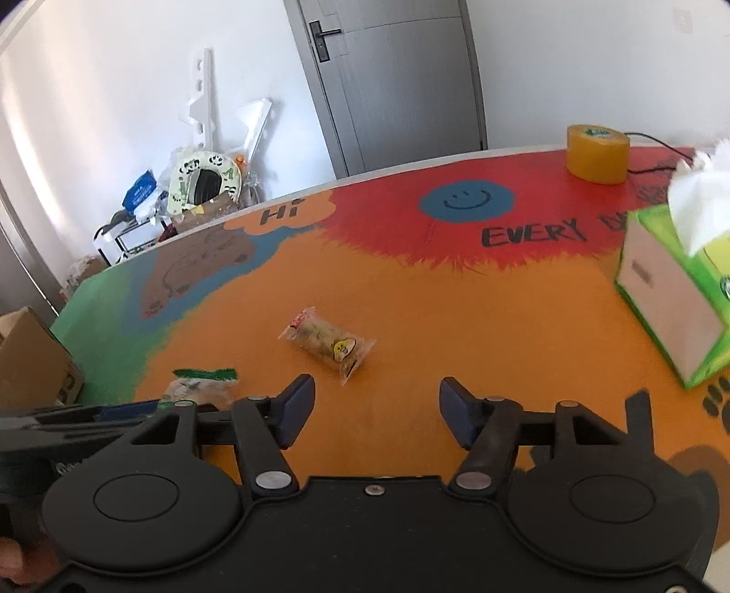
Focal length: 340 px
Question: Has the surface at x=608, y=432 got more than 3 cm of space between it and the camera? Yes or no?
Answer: yes

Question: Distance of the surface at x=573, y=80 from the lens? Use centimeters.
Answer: 72.6 cm

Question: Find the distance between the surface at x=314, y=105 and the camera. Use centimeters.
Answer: 150.0 cm

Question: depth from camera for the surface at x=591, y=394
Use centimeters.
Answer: 14.6 cm

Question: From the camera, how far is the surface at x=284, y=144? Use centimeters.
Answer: 162.3 cm

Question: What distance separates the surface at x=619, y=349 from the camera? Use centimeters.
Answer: 15.9 cm

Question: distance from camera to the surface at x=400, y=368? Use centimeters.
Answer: 19.0 cm

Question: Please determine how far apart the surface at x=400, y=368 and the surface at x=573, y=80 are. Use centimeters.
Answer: 104.8 cm

